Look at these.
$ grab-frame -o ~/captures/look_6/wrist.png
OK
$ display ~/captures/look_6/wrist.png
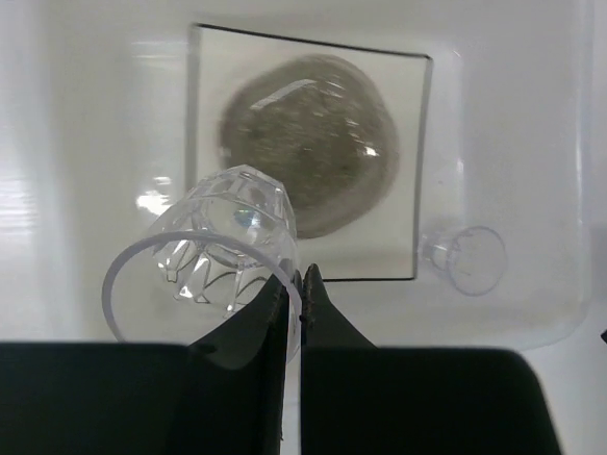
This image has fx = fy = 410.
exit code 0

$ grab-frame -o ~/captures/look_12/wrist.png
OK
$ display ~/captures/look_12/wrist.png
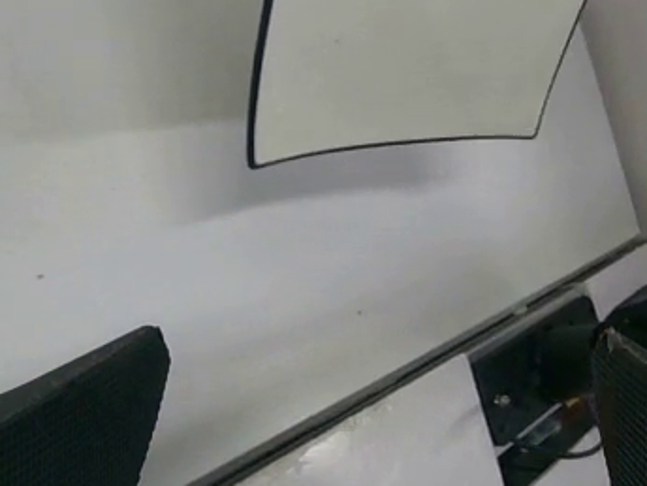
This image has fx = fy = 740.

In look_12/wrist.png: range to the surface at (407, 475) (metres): 0.502
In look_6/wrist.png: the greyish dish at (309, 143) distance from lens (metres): 0.368
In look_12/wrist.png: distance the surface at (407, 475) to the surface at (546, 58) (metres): 0.292
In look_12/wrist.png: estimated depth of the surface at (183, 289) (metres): 0.425
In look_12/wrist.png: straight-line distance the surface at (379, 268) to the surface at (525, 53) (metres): 0.177
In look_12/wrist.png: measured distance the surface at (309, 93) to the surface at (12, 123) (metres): 0.149
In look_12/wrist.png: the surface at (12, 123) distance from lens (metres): 0.383
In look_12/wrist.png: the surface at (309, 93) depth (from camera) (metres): 0.359
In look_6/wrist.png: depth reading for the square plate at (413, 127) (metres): 0.402
